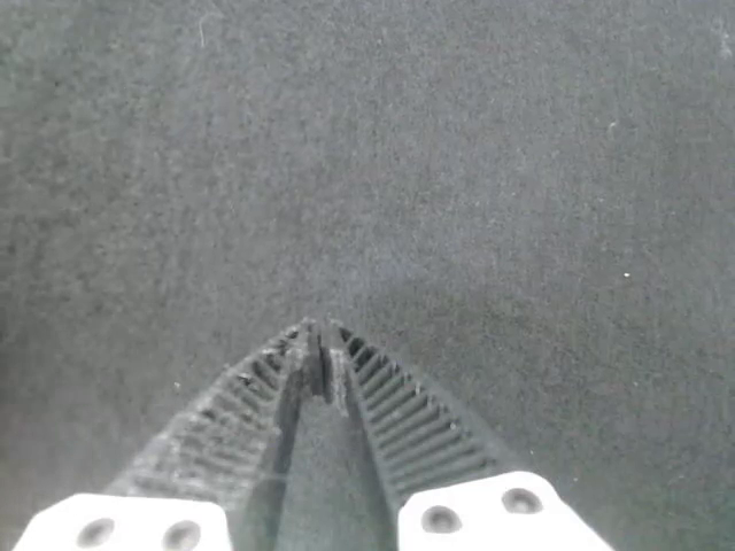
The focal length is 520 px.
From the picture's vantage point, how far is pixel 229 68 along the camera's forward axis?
0.521ft

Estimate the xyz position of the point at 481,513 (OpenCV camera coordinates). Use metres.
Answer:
(0.017, 0.035, 0.074)

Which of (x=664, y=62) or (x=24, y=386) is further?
(x=664, y=62)

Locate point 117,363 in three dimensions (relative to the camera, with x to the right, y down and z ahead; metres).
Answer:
(-0.069, 0.027, 0.148)

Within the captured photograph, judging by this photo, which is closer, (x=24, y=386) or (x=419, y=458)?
(x=419, y=458)

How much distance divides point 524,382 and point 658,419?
41 millimetres

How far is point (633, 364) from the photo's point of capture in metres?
0.155

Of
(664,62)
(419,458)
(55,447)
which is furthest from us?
(664,62)

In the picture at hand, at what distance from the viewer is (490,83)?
0.162 m

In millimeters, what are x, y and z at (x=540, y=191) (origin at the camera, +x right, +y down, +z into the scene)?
(55, -23, 160)

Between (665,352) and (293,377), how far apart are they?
0.114 meters

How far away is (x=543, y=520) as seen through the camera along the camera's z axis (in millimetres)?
73

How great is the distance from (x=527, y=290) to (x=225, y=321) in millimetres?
89

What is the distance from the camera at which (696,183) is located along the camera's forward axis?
0.162m

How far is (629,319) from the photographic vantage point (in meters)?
0.156

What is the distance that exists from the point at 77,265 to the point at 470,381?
0.387 feet

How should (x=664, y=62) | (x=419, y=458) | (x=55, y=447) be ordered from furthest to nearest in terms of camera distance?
(x=664, y=62) > (x=55, y=447) > (x=419, y=458)

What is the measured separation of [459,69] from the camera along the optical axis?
16.2 centimetres

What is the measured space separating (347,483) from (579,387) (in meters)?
0.073

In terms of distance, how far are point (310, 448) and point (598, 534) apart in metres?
0.085

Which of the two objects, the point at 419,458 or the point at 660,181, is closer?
the point at 419,458

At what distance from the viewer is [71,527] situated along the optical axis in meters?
0.071

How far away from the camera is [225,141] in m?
0.156
